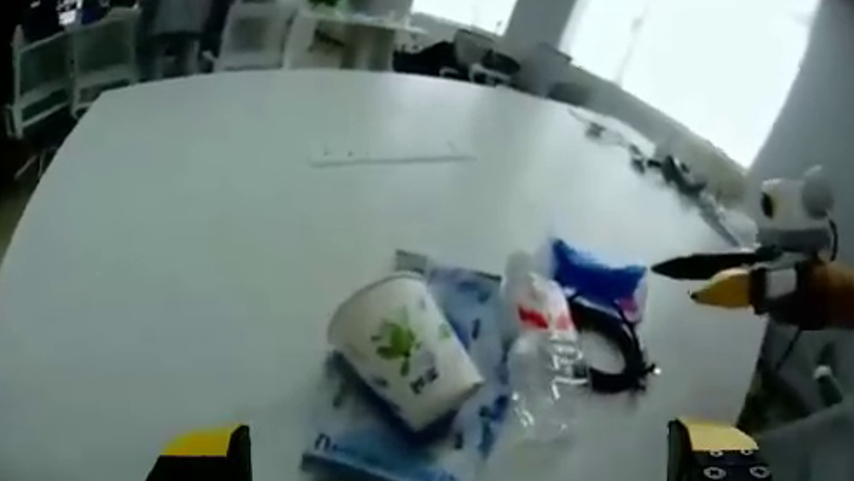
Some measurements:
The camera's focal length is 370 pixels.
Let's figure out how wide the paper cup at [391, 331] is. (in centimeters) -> 5.9
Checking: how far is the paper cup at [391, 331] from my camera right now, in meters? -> 0.201
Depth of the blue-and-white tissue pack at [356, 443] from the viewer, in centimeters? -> 20.0
